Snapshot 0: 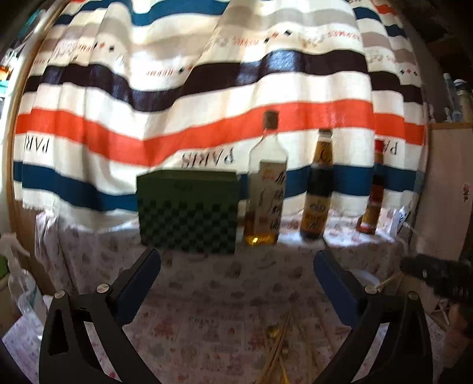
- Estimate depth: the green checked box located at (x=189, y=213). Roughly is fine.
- Roughly 282mm
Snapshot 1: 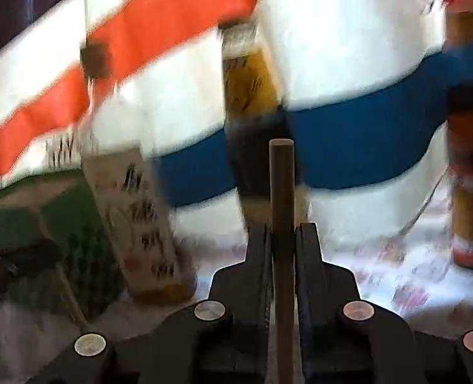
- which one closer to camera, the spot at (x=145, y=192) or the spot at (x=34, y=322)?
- The spot at (x=145, y=192)
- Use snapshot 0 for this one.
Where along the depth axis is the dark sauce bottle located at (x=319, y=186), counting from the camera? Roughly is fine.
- Roughly 348mm
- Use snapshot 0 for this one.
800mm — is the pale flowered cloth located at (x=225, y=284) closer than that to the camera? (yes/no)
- Yes
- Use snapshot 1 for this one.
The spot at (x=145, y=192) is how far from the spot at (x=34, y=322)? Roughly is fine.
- Roughly 269mm
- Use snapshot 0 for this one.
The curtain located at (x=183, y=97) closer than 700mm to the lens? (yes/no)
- Yes
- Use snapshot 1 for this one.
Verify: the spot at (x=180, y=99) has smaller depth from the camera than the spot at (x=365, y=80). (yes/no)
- No
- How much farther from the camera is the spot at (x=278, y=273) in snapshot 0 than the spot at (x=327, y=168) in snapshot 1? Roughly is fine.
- 84mm
